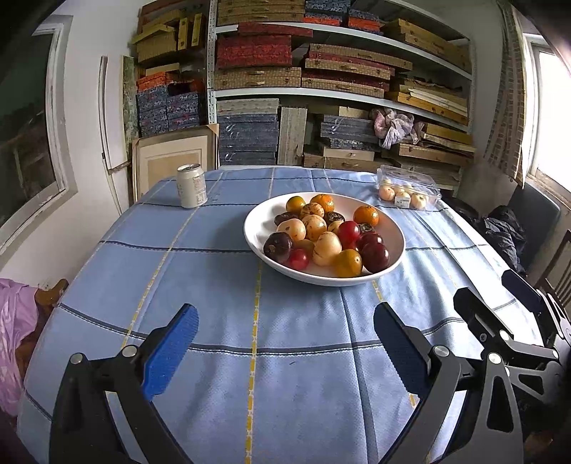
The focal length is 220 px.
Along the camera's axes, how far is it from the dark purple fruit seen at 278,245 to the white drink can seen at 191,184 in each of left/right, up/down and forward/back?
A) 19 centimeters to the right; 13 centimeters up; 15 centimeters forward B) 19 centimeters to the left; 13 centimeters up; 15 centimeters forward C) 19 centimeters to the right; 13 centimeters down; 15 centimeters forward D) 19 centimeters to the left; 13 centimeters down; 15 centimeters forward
B) 19 centimeters to the left; 13 centimeters up; 15 centimeters forward

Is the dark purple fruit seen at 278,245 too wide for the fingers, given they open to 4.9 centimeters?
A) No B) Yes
A) No

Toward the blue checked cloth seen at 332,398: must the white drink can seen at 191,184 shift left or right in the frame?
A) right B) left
A) right

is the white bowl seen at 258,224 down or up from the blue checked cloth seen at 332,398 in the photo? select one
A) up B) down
A) up

